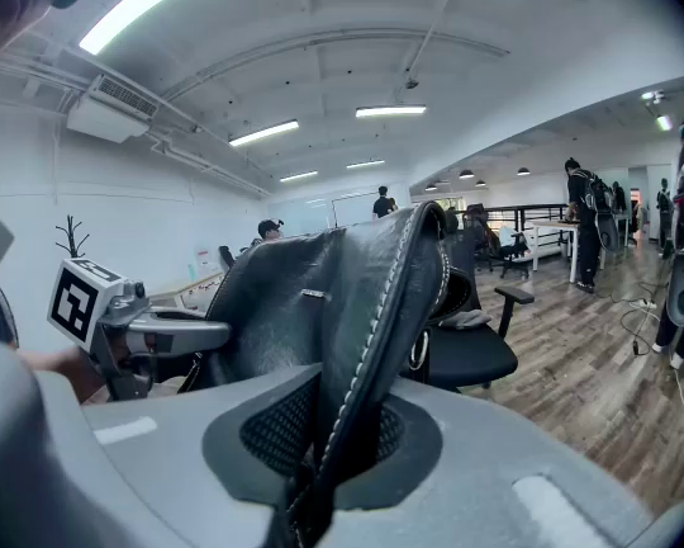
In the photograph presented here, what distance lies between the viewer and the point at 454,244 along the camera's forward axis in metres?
1.11

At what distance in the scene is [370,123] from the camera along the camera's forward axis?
4.13 metres

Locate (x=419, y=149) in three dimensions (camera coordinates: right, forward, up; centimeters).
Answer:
(215.1, 450.8, 336.6)

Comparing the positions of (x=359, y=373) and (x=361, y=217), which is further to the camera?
(x=361, y=217)

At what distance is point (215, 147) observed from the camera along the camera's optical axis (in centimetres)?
324.7

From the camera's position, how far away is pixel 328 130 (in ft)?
13.87

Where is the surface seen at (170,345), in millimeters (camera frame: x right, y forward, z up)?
(-156, 131, -66)

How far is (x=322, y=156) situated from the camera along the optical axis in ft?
17.99

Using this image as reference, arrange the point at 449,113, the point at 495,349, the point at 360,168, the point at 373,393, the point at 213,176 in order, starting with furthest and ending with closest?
1. the point at 360,168
2. the point at 213,176
3. the point at 449,113
4. the point at 495,349
5. the point at 373,393

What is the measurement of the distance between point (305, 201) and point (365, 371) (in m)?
6.32

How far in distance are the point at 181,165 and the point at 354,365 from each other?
4.80 metres

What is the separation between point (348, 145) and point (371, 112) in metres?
3.03

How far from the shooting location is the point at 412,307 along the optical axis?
0.09 m

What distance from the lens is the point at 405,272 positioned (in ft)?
0.28

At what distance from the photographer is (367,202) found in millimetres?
4480

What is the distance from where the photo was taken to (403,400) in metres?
0.07

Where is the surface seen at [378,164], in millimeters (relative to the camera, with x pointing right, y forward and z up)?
(1160, 5490, 3414)

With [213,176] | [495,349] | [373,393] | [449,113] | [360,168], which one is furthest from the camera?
[360,168]

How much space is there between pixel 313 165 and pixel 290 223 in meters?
2.01

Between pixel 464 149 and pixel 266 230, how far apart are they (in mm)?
4048

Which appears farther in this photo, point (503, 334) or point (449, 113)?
point (449, 113)

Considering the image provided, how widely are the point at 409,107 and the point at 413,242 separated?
3705 millimetres

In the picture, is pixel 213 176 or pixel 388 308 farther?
pixel 213 176
